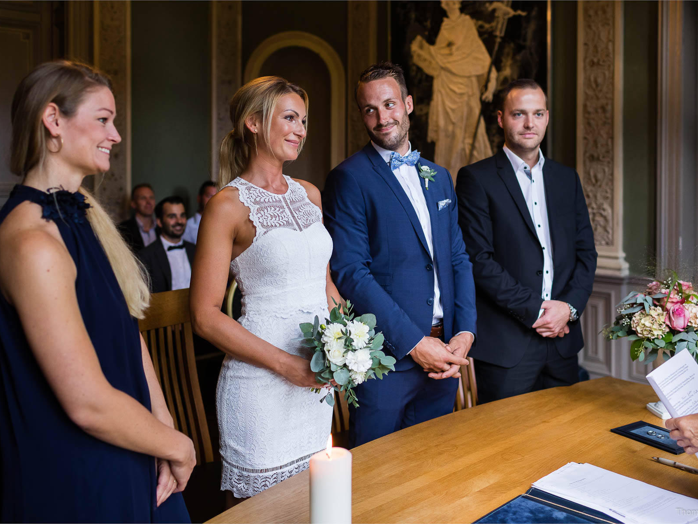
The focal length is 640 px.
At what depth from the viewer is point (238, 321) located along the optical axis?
6.38ft

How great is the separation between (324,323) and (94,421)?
0.86 meters

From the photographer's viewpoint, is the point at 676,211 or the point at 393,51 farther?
the point at 393,51

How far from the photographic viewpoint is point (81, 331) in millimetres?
1127

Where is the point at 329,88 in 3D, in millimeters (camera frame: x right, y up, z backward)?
(-230, 2007, -7388)

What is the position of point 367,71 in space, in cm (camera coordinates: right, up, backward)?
(7, 71, -237)

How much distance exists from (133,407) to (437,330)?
1428mm

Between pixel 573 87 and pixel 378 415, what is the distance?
3626 mm

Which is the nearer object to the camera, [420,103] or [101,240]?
[101,240]

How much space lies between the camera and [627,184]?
458 centimetres

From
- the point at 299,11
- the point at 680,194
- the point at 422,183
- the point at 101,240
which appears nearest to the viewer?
the point at 101,240

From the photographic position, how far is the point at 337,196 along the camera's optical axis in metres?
2.36

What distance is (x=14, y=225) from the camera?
1.13 metres

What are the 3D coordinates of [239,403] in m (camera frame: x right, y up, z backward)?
(-0.33, -0.42, -1.90)

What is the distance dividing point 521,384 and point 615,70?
2.90 metres

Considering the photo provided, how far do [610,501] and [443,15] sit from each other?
5228 millimetres

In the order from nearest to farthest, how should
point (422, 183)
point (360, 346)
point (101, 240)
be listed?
point (101, 240), point (360, 346), point (422, 183)

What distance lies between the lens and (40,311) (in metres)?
1.09

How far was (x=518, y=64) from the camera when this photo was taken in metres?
5.23

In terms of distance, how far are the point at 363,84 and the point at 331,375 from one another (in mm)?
1169

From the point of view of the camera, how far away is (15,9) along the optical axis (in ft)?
19.3

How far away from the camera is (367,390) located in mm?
2220

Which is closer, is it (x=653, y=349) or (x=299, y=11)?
(x=653, y=349)
